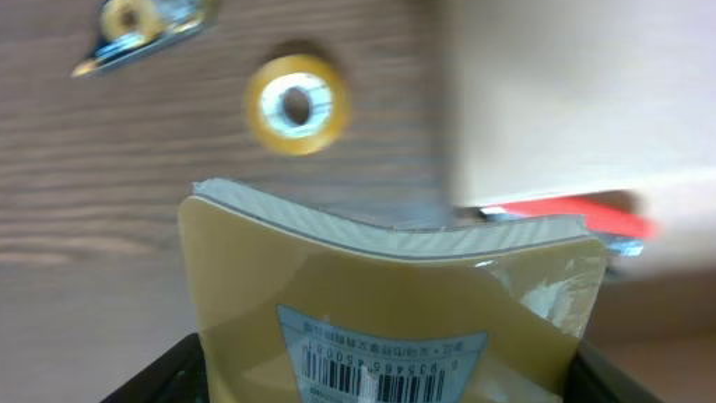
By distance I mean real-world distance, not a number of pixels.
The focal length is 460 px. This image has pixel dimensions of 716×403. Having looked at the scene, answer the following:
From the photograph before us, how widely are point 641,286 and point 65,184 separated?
1.249 feet

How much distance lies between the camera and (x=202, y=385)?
0.296 feet

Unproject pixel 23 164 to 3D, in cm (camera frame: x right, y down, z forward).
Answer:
(-21.9, -2.4, 30.5)

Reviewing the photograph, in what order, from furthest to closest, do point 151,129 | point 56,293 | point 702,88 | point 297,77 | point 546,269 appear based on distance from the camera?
point 56,293 > point 151,129 > point 297,77 > point 702,88 > point 546,269

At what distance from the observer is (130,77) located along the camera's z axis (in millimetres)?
284

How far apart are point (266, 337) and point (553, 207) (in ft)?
0.716

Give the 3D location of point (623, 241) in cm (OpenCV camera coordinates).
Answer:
(16.1, 2.4, 26.8)

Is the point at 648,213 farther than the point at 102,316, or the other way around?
the point at 102,316

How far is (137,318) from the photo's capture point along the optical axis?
0.325m

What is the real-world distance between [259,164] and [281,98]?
48 millimetres

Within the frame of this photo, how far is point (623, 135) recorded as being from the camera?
0.552 ft

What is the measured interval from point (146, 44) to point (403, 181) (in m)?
0.171

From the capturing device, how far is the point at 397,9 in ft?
0.847

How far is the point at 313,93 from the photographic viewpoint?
25.6 cm

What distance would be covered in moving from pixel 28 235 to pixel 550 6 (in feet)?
1.138

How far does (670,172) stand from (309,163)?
191 millimetres

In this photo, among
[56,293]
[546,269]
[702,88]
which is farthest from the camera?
[56,293]

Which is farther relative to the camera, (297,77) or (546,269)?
(297,77)

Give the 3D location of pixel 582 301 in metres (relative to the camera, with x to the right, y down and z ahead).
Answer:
(0.037, 0.017, 0.074)

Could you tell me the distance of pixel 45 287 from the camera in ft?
1.071

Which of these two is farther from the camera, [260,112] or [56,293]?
[56,293]

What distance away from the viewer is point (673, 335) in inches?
11.27

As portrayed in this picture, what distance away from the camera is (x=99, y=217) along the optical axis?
30.9 centimetres
